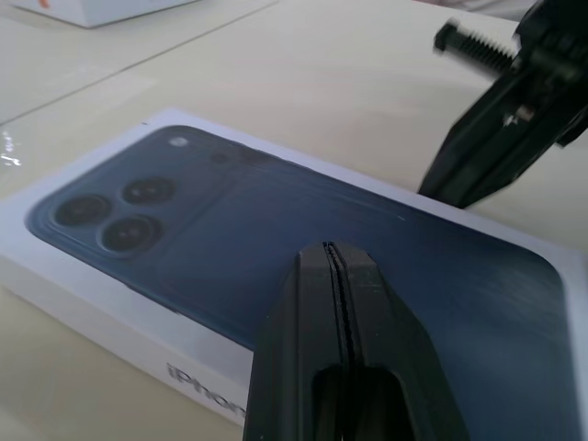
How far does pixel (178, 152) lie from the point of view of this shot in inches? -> 5.8 in
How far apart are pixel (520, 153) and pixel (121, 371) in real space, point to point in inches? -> 6.1 in
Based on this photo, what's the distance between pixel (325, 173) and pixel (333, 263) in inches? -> 2.9 in
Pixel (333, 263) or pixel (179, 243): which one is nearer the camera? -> pixel (333, 263)
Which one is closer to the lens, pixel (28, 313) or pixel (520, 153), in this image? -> pixel (28, 313)
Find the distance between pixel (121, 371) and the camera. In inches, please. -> 4.1 in
